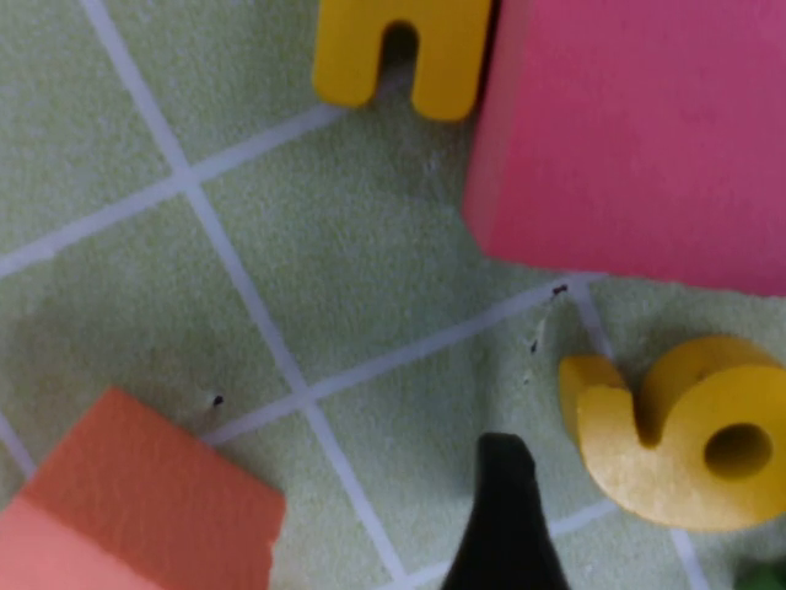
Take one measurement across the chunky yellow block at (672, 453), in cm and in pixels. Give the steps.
True size ≈ 2.7 cm
Edge pixels: (672, 349), (672, 525)
Size in pixels = 525 − 349 = 176 px
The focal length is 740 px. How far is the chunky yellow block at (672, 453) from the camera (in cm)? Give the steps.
Depth = focal length × true size ÷ size in pixels = 740 × 2.7 ÷ 176 = 11.4 cm
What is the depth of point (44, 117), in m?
0.116
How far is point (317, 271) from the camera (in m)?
0.122
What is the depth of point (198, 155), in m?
0.117
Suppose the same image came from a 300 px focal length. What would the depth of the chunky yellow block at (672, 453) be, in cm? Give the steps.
Depth = focal length × true size ÷ size in pixels = 300 × 2.7 ÷ 176 = 4.6 cm
